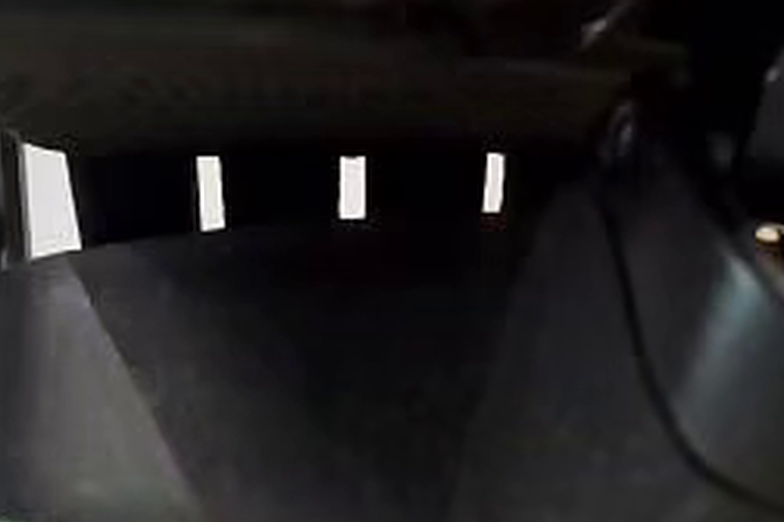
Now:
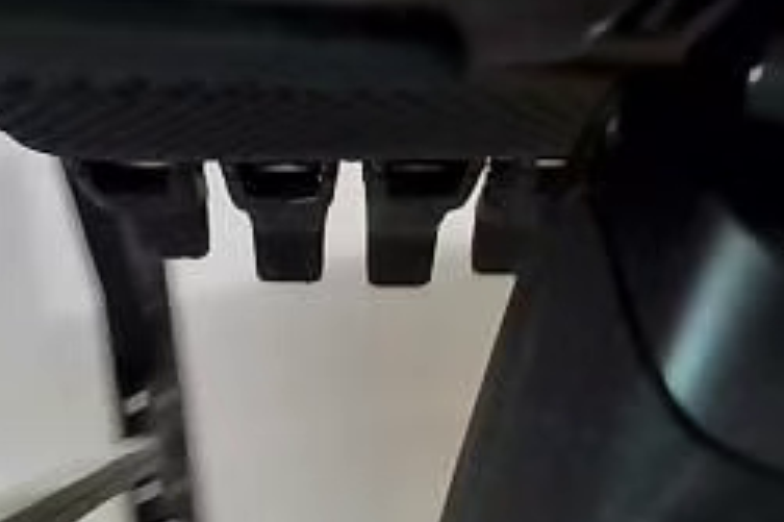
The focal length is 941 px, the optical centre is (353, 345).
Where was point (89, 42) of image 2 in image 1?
on the gripper
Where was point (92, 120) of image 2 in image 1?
on the gripper
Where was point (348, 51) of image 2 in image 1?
on the gripper
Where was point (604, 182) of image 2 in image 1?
on the gripper
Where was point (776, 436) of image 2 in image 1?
on the gripper
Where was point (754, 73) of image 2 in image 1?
on the gripper
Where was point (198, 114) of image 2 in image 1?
on the gripper
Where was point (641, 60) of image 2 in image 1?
on the gripper
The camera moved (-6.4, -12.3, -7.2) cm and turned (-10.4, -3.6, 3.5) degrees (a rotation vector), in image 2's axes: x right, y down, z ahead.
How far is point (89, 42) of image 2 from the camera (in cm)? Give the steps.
Same point in image 1: it moves with the camera, so can't triangulate
Depth ≈ 6.3 cm
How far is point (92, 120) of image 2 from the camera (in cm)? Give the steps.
Same point in image 1: it moves with the camera, so can't triangulate
Depth ≈ 8.3 cm
